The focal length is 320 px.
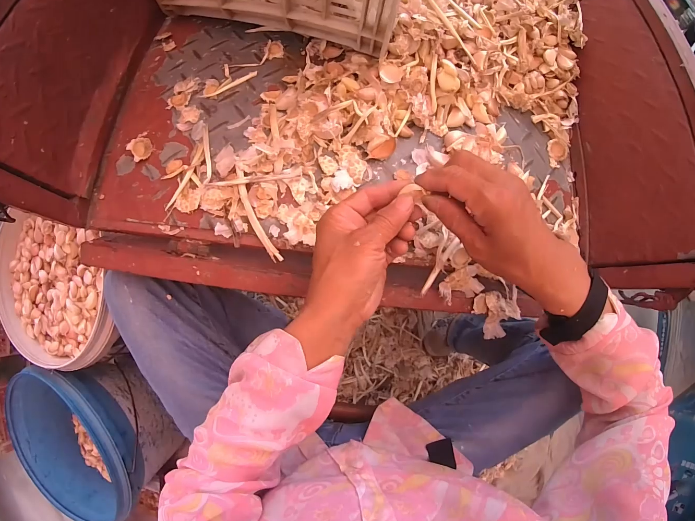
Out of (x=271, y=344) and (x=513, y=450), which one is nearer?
(x=271, y=344)

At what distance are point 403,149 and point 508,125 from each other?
0.166 m

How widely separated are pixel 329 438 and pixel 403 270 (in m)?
0.218

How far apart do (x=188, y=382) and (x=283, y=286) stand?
17.0 centimetres

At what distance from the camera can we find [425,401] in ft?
1.326

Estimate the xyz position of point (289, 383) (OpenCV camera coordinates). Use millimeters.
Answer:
(-40, 87, 213)

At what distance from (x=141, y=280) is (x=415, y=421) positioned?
37.2cm

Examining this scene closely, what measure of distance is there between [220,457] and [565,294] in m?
0.293

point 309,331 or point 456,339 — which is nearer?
point 309,331

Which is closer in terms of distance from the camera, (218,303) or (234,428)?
(234,428)

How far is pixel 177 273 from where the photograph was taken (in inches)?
11.00

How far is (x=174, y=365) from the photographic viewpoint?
31.2 cm

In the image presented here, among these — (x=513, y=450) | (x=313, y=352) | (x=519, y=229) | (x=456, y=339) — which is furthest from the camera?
(x=456, y=339)

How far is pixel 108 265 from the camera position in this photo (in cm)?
26.3

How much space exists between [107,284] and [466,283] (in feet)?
1.370

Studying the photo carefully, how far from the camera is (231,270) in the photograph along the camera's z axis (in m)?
0.291

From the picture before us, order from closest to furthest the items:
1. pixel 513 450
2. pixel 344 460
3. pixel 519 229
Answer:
pixel 519 229
pixel 344 460
pixel 513 450

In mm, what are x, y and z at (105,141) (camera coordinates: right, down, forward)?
(-263, -131, 259)

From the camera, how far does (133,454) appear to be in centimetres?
34.2

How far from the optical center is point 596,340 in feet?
0.640

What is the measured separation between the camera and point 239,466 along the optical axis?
20.7cm

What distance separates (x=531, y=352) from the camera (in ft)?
1.138

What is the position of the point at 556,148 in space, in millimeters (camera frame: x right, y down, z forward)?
(290, -151, 353)
